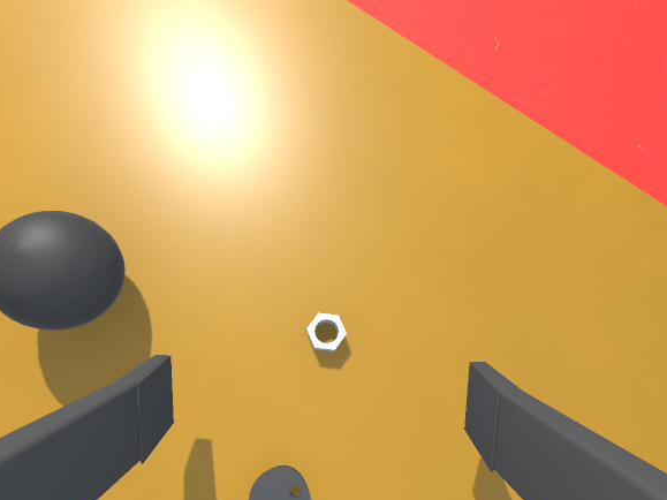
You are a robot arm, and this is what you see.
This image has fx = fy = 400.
- How far forward along the gripper's axis does the nut sit relative to the gripper's fingertips?
- Approx. 2.7 cm.
- How far must the fingertips go to be at the ball?
- Approximately 8.7 cm.
- Please estimate the fingertips' distance from point 222,239.
- Approximately 7.5 cm.
- Say the move that gets the fingers lined up with the nut.
- Adjust 0.4 cm right and 1.6 cm up.
